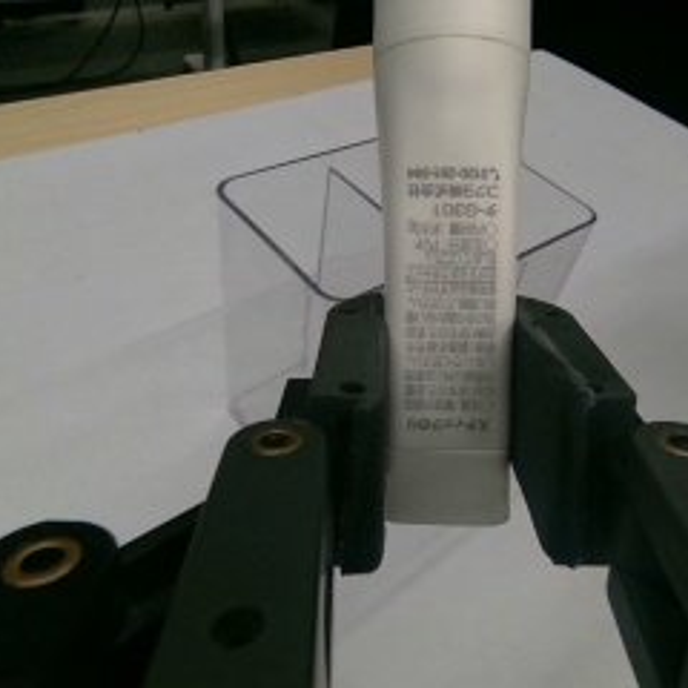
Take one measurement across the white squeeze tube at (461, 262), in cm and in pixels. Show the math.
Physical size ≈ 2.0 cm
Edges: (388, 262), (514, 262)
Apparent size = 514 - 388 = 126 px
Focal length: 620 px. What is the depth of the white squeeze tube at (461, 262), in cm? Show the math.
Distance from the camera = focal length * physical size / apparent size = 620 * 2.0 / 126 = 9.8 cm
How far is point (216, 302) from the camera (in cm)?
28.9
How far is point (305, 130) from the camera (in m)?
0.41
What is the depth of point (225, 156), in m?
0.37
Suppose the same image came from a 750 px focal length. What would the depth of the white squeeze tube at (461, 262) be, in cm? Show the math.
Distance from the camera = focal length * physical size / apparent size = 750 * 2.0 / 126 = 11.9 cm
